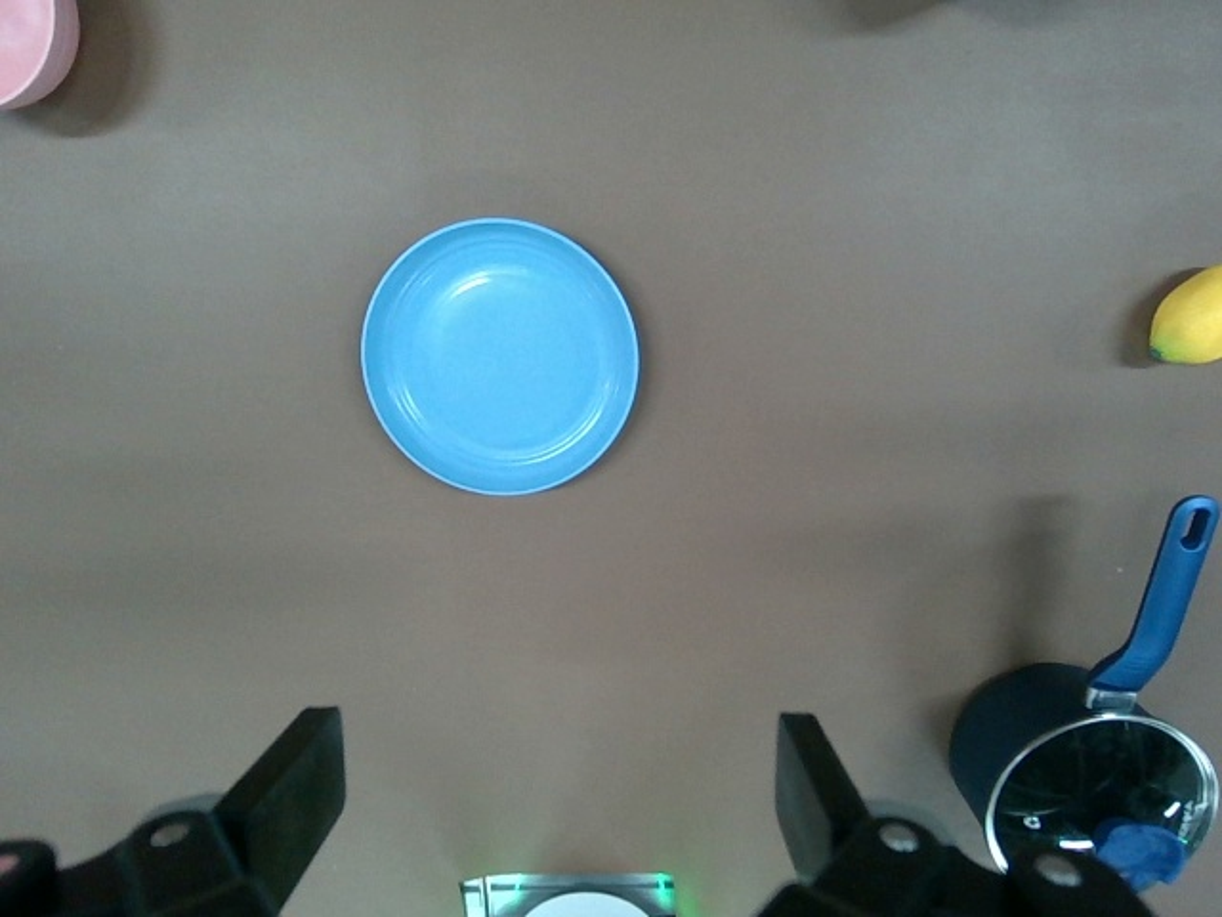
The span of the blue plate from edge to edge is 0.199 m.
